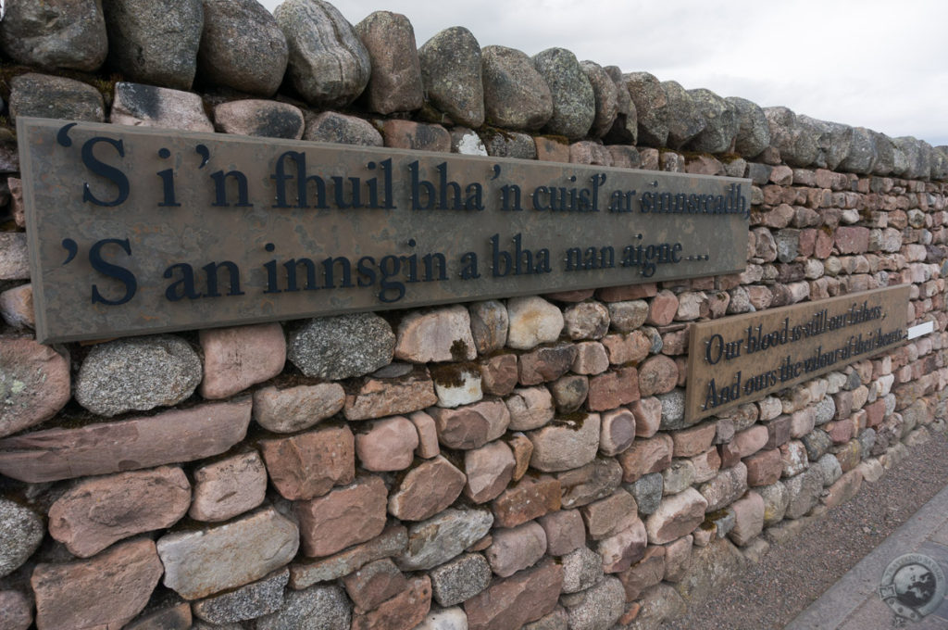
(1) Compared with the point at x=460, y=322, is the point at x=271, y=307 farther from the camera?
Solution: No
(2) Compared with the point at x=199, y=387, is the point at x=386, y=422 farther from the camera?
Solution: Yes
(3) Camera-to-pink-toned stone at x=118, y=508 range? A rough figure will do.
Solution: About 113 centimeters
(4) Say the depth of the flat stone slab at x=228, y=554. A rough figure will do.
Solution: About 124 centimeters
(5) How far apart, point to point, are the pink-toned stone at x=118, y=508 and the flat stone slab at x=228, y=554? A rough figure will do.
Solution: About 21 centimeters
